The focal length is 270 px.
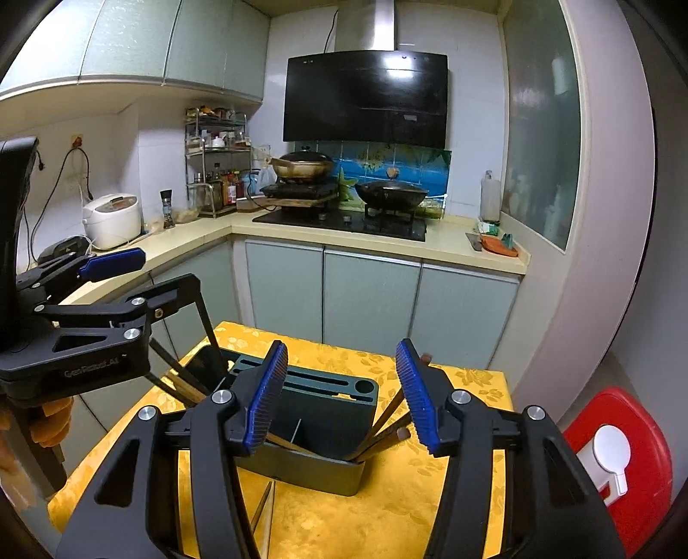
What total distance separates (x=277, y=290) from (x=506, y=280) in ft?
3.046

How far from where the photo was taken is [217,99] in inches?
41.77

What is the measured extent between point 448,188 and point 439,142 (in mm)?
272

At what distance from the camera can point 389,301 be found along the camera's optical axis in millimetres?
992

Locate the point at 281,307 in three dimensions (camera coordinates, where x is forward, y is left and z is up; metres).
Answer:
(1.168, 0.268, -0.114)

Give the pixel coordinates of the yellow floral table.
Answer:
[387,516]

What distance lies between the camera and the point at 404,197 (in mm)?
1000

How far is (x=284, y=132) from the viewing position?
4.089ft

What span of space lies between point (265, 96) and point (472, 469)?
1.800m

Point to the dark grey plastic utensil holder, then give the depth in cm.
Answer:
(327, 434), 26.1 cm

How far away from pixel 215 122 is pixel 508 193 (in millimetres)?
1544

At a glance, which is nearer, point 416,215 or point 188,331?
point 188,331

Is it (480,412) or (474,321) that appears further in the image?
(474,321)

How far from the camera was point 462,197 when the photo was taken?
124.5cm

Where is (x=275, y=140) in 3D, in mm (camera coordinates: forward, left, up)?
(1403, 399, 855)

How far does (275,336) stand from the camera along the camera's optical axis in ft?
1.871

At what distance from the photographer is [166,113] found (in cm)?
87.8

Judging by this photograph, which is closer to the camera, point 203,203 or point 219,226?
point 219,226

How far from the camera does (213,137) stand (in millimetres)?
1116
